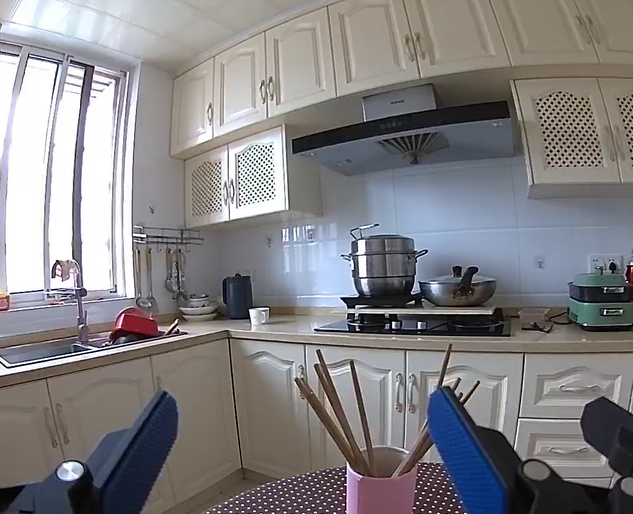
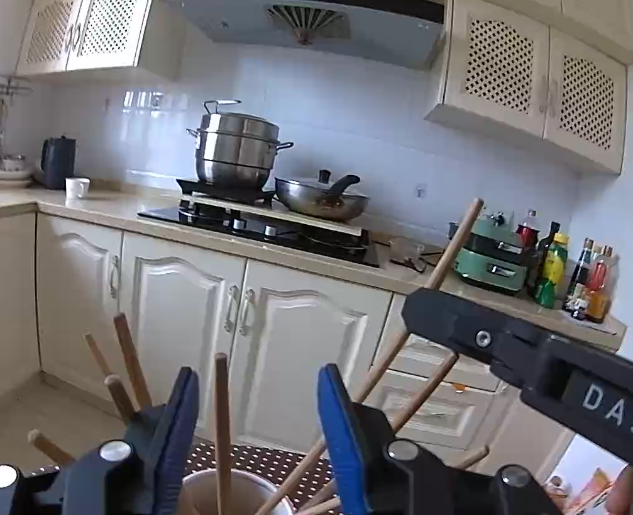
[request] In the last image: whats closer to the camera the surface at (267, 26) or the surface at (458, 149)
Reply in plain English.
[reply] I'd say the surface at (267, 26).
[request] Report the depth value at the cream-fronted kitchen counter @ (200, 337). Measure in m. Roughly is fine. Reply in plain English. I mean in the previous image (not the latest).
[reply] 1.4 metres, roughly.
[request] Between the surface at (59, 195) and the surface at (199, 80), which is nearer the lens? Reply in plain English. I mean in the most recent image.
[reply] The surface at (59, 195) is the nearer one.
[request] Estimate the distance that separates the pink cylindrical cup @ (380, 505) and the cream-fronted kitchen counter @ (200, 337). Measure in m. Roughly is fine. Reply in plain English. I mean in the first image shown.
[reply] Straight line: 1.2 metres.
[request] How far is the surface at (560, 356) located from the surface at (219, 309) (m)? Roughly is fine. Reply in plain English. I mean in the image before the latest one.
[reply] Just about 1.6 metres.
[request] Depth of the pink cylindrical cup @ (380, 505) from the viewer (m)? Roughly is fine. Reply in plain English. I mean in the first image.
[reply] I'd estimate 0.3 metres.
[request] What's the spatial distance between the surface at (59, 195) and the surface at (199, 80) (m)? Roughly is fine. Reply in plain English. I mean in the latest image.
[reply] About 0.7 metres apart.
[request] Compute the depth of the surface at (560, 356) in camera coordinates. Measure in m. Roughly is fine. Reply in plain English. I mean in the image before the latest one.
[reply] It's about 0.9 metres away.
